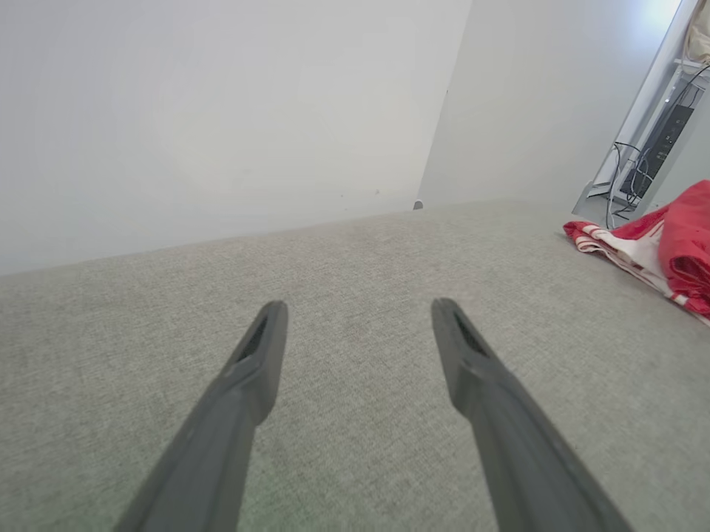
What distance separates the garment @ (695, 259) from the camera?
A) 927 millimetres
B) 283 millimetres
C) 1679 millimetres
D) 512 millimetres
B) 283 millimetres
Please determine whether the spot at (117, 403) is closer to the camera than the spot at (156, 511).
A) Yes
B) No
B) No
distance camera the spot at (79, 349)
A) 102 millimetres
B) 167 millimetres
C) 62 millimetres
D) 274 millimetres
B) 167 millimetres
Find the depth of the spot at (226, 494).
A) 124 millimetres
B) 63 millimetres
B) 63 millimetres
